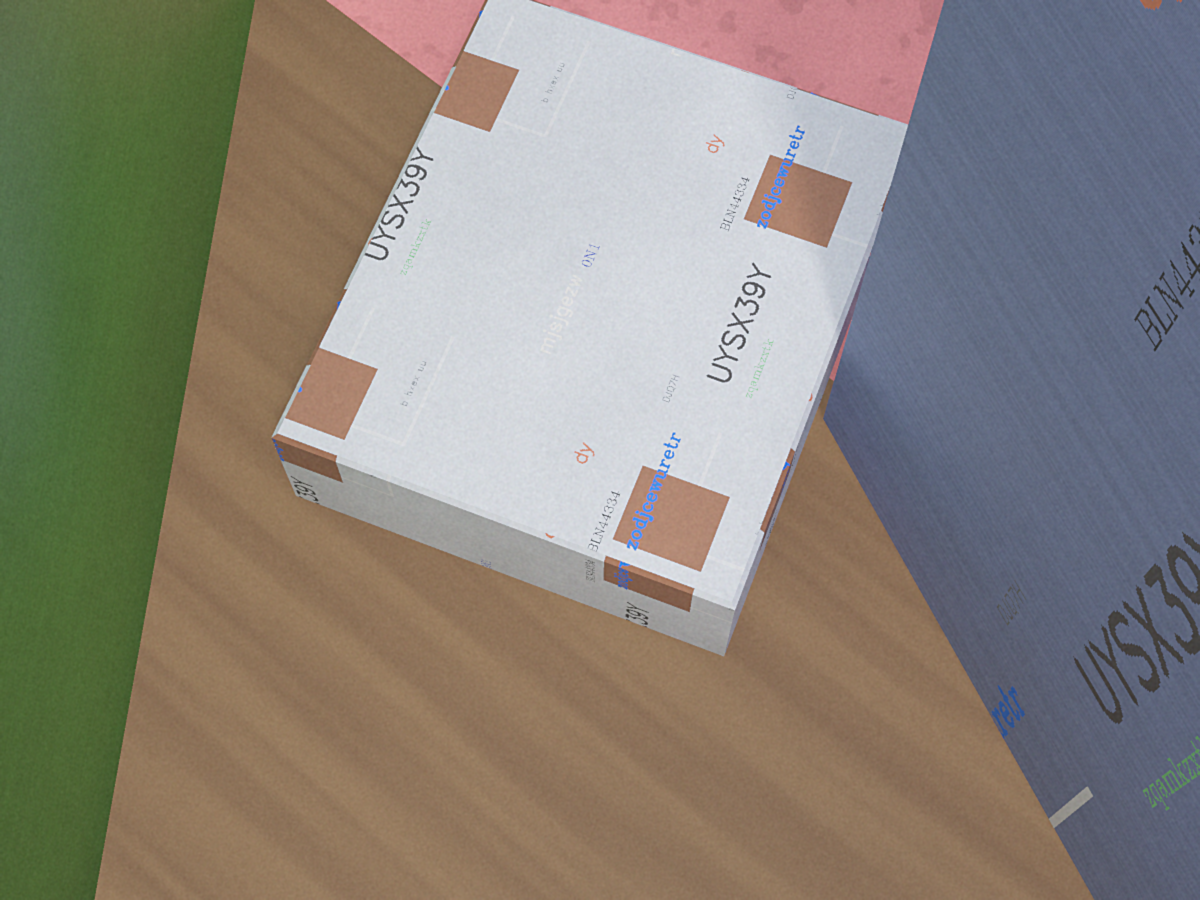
the box seen at (x=596, y=318) range from camera	30 cm
the surface at (x=655, y=747) observed depth	30 cm
the box seen at (x=596, y=318) to the surface at (x=177, y=605) straight line	8 cm
distance from camera to the surface at (x=177, y=380)	32 cm
the surface at (x=1074, y=793) z distance from camera	28 cm
distance the surface at (x=132, y=258) to the surface at (x=177, y=380)	4 cm
